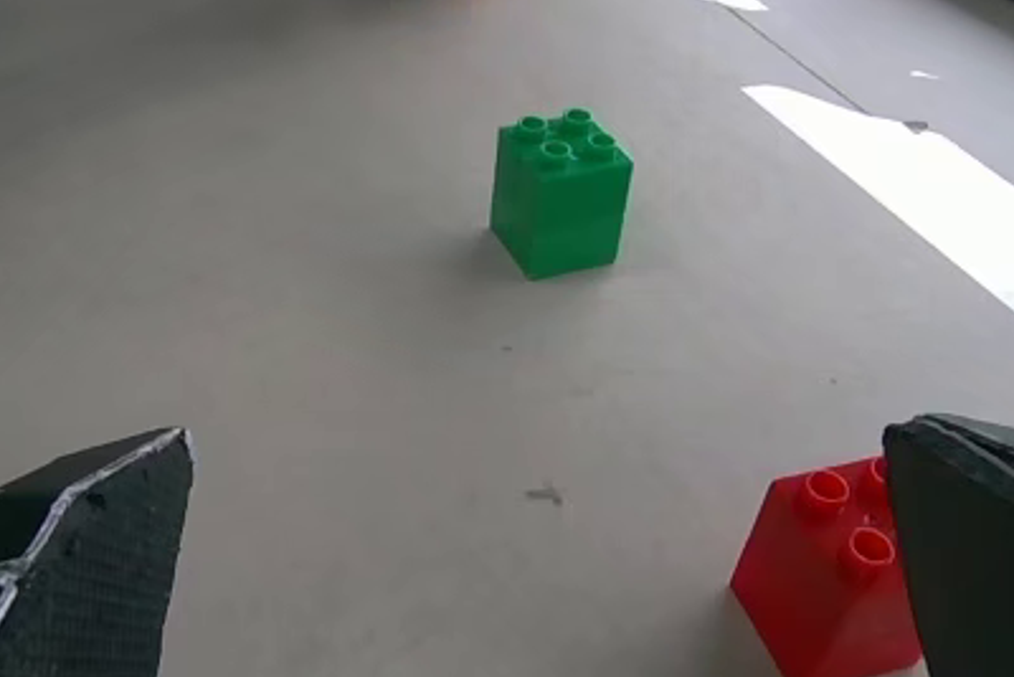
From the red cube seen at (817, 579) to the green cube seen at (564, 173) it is 14 centimetres.
